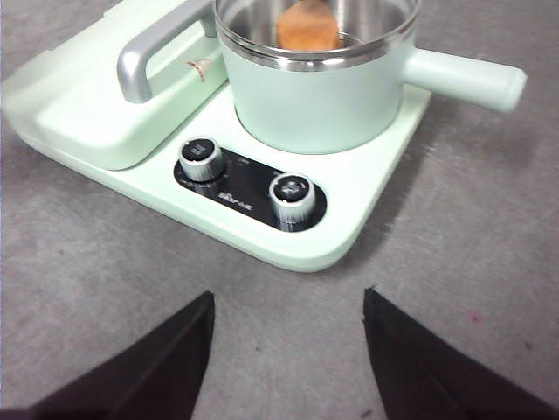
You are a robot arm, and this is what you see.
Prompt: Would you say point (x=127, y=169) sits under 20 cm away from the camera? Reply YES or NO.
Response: NO

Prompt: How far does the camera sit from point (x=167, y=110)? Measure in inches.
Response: About 13.3 in

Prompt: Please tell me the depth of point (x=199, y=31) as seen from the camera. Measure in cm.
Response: About 38.0 cm

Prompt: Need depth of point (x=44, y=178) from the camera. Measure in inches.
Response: About 16.1 in

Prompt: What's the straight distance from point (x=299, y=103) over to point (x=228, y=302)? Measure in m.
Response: About 0.163 m

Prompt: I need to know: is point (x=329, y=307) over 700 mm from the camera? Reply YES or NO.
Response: NO

